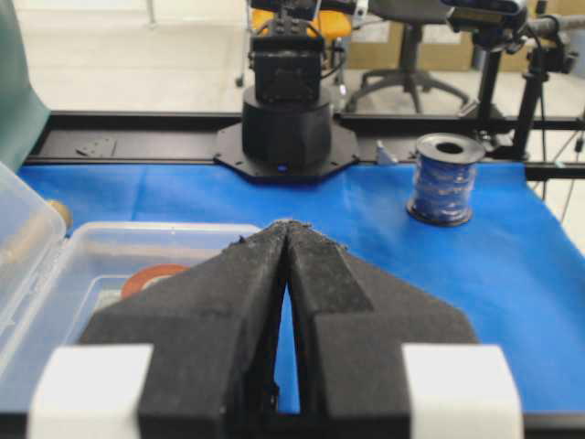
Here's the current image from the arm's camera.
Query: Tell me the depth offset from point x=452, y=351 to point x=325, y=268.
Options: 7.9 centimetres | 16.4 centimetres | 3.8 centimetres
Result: 3.8 centimetres
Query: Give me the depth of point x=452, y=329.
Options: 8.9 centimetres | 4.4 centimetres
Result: 8.9 centimetres
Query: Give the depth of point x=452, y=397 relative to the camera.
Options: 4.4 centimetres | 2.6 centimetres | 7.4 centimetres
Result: 7.4 centimetres
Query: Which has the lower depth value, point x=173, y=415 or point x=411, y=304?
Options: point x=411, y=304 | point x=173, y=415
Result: point x=173, y=415
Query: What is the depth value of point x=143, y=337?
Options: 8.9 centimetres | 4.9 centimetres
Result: 8.9 centimetres
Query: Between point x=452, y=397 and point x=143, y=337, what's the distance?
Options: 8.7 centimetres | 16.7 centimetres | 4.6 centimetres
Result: 4.6 centimetres
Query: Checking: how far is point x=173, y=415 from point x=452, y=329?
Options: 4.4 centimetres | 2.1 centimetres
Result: 4.4 centimetres
